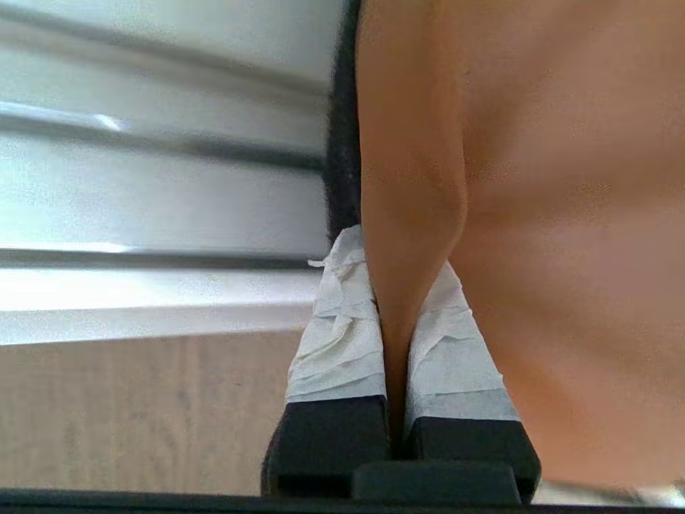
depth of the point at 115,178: 24 centimeters
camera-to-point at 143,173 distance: 24 centimeters
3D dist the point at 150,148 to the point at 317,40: 11 centimeters
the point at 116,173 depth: 24 centimeters
